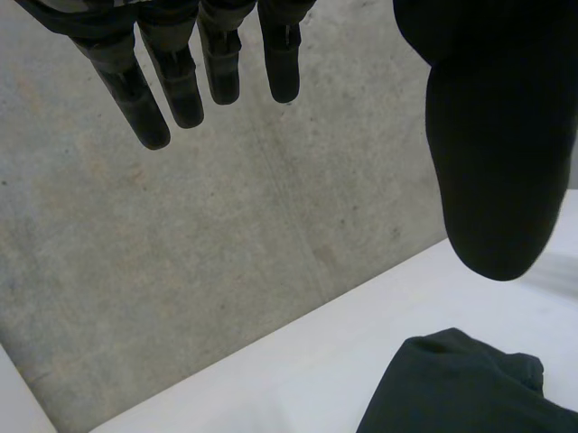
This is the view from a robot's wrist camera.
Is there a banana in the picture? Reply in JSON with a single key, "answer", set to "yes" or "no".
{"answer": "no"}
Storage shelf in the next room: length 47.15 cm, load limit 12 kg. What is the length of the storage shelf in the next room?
The storage shelf is 47.15 cm long.
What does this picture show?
Black robot fingers reach in from the top of the view, above a dark piece of fabric on a white surface, with a grey, concrete-like floor beyond.
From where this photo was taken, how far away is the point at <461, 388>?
About 38.4 centimetres.
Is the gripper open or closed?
The gripper is open.
